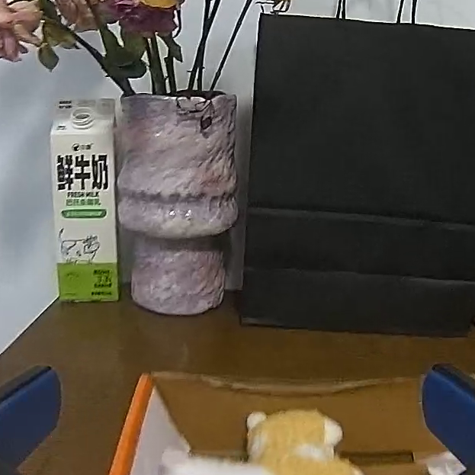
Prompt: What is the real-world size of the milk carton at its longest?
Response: approx. 23.2 cm

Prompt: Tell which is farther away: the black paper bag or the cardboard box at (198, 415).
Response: the black paper bag

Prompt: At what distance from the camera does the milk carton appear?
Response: approx. 60.8 cm

